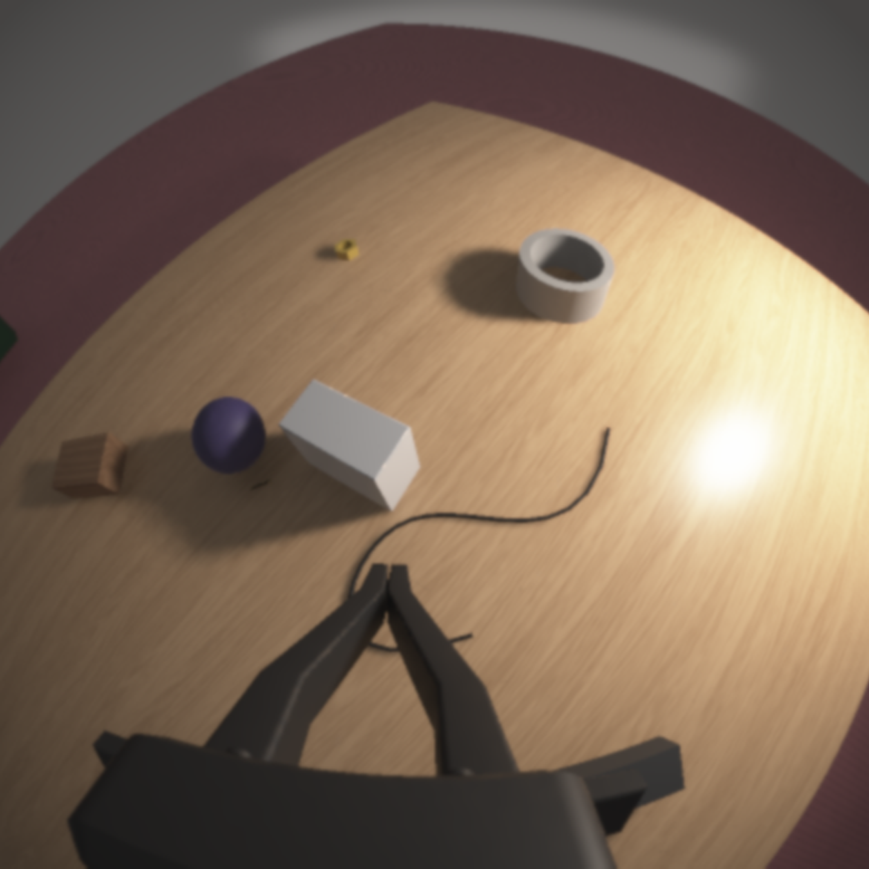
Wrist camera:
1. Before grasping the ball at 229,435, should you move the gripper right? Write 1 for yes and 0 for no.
0
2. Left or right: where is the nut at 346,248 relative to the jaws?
Horizontally, the nut at 346,248 is offset from the gripper to the left.
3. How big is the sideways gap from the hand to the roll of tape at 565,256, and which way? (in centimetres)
The left/right displacement of the roll of tape at 565,256 relative to the tool tip is 17.2 centimetres to the right.
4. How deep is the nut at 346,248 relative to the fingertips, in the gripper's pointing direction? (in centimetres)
Along the gripper's pointing direction, the nut at 346,248 lies ahead of the fingertips by 35.5 centimetres.
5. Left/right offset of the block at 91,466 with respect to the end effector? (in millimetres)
I need to move sideways to line up with the block at 91,466, and the move is 320 millimetres to the left.
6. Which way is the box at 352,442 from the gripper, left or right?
Aligning the TCP with the box at 352,442 requires a shift to the left.
